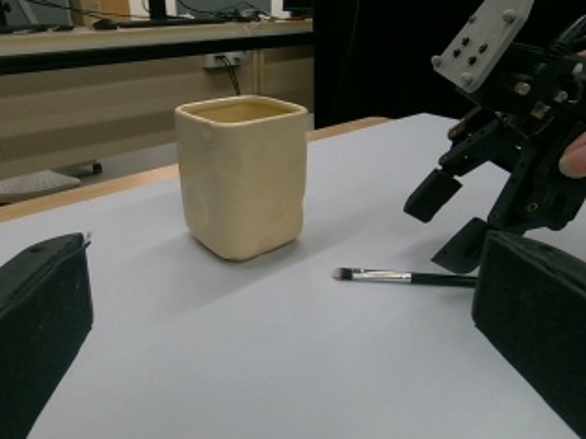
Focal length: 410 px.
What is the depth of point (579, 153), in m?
0.20
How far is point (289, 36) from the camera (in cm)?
137.2
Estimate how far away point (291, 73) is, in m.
1.80
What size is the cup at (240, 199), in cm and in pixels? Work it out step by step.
True size: about 13.7 cm
Edge pixels: (240, 97), (240, 259)
Size in the image = 259 - 97 = 162 px
